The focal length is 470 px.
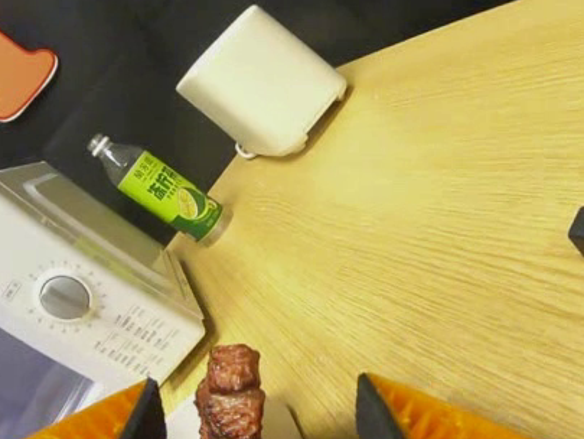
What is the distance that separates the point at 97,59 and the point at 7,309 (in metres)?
0.582

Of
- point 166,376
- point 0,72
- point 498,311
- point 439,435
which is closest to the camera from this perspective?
point 439,435

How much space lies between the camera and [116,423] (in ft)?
0.371

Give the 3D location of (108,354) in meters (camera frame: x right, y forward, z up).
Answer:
(-0.144, 0.335, -0.126)

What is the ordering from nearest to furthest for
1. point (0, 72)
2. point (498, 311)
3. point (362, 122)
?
point (498, 311) < point (362, 122) < point (0, 72)

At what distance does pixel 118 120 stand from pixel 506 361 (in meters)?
0.740

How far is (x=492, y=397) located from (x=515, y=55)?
0.802ft

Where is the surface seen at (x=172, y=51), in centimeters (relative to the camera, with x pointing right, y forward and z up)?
(-21.1, 75.1, 34.0)

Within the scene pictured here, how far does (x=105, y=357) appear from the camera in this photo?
1.102 ft

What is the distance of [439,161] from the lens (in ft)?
0.909

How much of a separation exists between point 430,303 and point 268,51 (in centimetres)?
34.8

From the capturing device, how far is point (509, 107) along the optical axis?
0.804 feet

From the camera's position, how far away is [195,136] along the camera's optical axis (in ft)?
2.585

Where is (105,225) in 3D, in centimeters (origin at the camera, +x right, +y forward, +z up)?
(-18.9, 44.3, -1.0)

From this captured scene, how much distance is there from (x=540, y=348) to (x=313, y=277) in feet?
0.608

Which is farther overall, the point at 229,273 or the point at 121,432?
the point at 229,273

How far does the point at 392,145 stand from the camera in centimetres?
34.2

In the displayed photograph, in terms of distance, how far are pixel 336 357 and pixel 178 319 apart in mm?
159

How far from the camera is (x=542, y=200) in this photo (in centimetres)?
18.7

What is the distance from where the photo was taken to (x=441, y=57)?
1.194 ft

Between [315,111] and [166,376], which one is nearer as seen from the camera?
[166,376]

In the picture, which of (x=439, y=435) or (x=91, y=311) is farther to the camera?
(x=91, y=311)

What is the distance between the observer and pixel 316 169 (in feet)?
1.446
